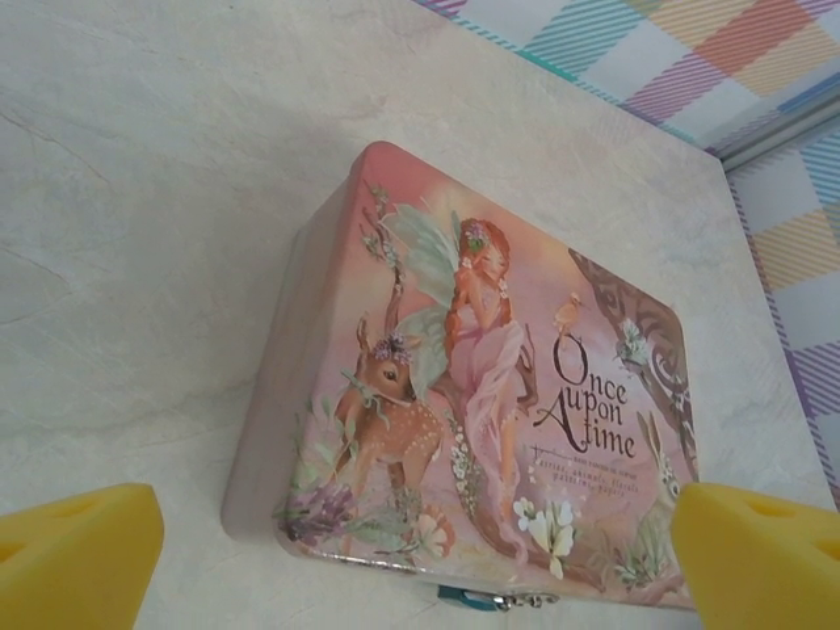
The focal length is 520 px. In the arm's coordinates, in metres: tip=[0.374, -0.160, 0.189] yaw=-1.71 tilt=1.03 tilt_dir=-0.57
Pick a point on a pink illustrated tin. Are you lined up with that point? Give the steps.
Pink illustrated tin: pixel (467, 420)
Spot straight below the gripper: (188, 540)
Error right in the image ≈ 0.084 m
Error up in the image ≈ 0.045 m
Image right, in the arm's axes = (cos(yaw), sin(yaw)) = (cos(-1.71), sin(-1.71)) = (-0.139, -0.990)
Image up, in the arm's axes = (-sin(yaw), cos(yaw)) = (0.990, -0.139)
Move = error right × image right + error up × image up = 0.084 × (-0.139, -0.990) + 0.045 × (0.990, -0.139) = (0.033, -0.089) m
Goal = tip + move = (0.374, -0.160) + (0.033, -0.089) = (0.407, -0.249) m
Distance to move = √(0.033² + (-0.089)²) = 0.095 m
Lined up (within 0.02 m)? 0.095 ≥ 0.02, so no
